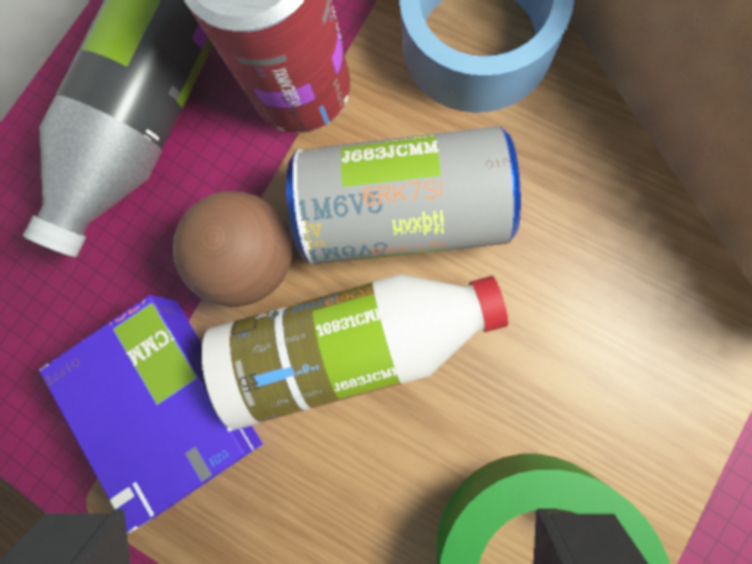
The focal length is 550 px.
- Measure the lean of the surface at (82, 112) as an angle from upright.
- 82°
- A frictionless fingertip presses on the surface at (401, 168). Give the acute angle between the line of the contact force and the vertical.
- 10°
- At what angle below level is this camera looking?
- 81°
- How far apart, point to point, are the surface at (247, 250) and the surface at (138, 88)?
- 12.0 cm
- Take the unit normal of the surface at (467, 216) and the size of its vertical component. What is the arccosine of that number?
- 41°
